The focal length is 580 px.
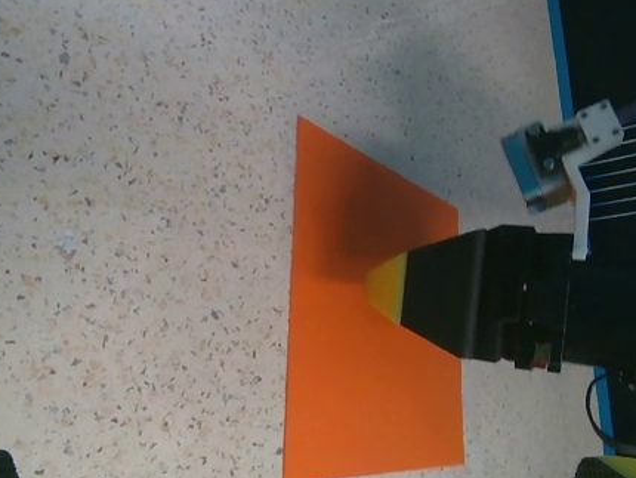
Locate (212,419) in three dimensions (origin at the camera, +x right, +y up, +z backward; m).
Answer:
(-0.045, -0.077, -0.240)

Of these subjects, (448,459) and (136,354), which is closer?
(136,354)

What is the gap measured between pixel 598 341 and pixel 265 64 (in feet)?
0.691

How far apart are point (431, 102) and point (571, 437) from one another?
37.9 cm

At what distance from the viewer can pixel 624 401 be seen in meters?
0.720

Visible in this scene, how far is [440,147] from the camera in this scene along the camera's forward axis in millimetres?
450

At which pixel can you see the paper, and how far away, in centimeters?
[367, 403], 32.8 centimeters

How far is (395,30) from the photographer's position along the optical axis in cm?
42.1

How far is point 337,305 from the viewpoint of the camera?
32.0 cm

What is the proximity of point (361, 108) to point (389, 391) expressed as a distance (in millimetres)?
176

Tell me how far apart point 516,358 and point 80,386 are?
0.618 feet

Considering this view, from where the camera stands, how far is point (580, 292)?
269mm

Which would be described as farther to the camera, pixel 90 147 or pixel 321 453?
pixel 321 453

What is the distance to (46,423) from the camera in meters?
0.185

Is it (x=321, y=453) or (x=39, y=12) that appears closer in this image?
(x=39, y=12)

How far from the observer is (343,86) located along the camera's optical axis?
35.8cm

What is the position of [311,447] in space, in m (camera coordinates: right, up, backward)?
(-0.003, -0.105, -0.285)

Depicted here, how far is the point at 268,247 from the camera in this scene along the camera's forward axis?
28.4cm
